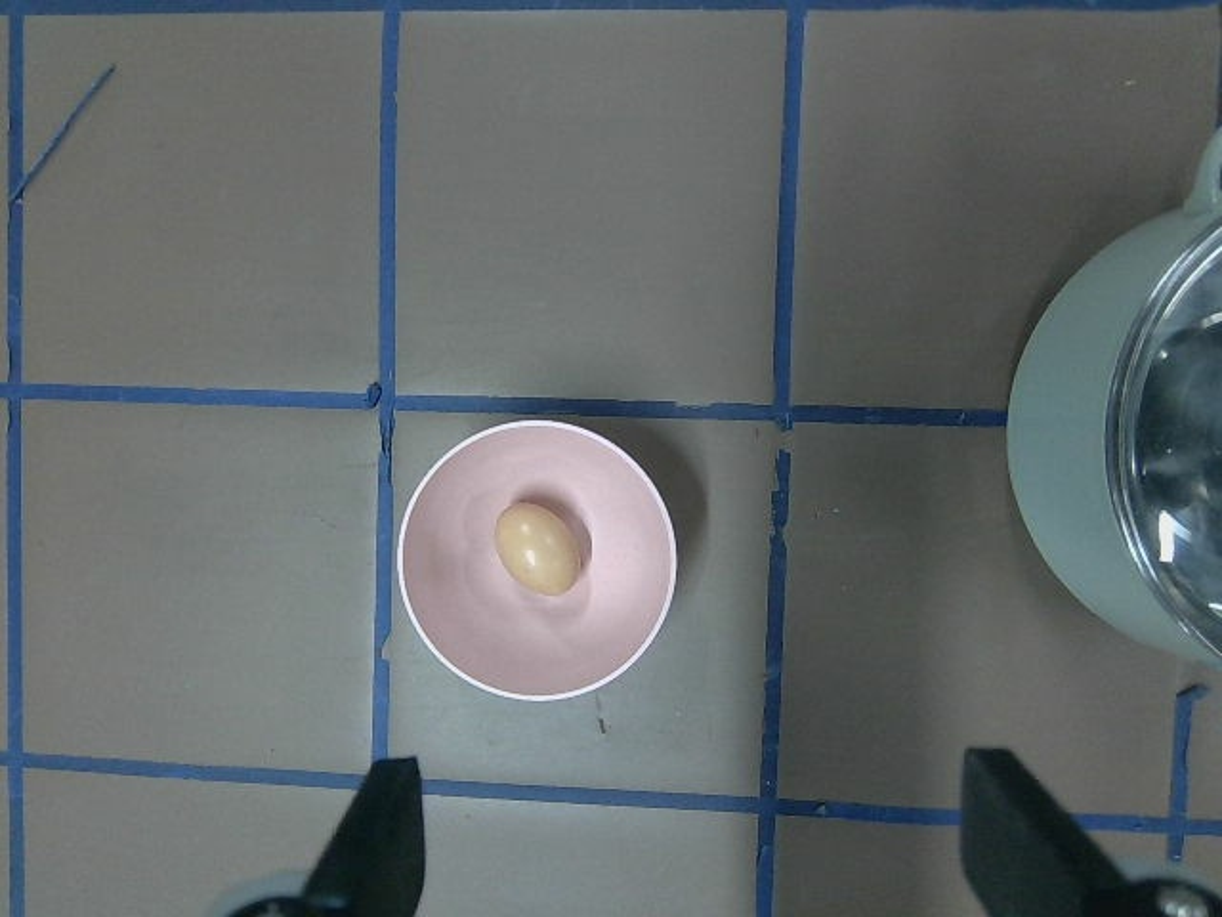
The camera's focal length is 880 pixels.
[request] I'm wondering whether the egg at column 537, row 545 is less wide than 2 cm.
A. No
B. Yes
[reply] A
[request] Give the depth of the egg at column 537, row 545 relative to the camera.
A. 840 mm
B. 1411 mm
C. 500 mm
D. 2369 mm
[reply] C
